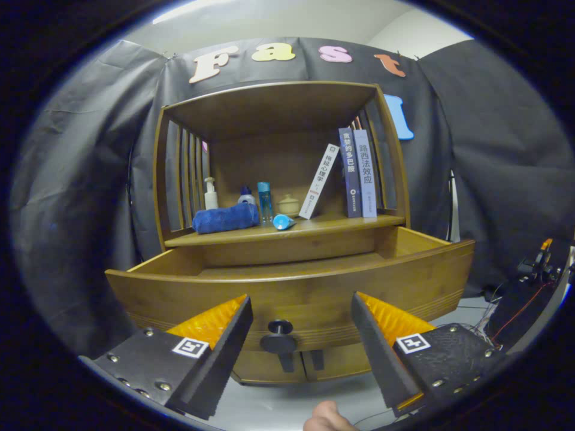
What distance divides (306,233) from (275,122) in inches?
18.14

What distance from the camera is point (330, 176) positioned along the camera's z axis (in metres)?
0.717

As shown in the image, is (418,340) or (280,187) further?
(280,187)

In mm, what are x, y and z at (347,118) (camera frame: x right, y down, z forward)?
(198, -389, 578)

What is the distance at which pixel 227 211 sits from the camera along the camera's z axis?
0.497 m

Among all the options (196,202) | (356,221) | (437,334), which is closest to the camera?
(437,334)

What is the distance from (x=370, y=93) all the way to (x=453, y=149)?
32.09 inches

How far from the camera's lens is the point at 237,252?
1.585 ft

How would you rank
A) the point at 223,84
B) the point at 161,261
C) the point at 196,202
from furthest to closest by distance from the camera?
the point at 223,84 > the point at 196,202 > the point at 161,261

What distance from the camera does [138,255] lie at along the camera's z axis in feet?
2.118

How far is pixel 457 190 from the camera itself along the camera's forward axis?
2.571ft

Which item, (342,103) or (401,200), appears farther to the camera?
(342,103)

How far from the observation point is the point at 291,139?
718 millimetres

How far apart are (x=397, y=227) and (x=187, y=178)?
1.887 feet

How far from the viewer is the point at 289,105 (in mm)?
478

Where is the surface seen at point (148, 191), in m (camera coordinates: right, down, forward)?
(-0.596, -0.122, 0.677)

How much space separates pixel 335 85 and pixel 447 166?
0.860 m

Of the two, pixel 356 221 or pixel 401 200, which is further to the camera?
pixel 356 221

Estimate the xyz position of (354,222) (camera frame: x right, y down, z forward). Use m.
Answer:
(0.145, 0.018, 0.410)

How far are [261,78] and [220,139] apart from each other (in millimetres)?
435

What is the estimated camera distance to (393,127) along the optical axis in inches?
14.10

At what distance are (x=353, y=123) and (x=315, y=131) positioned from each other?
0.162 m

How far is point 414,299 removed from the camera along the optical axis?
0.525 feet
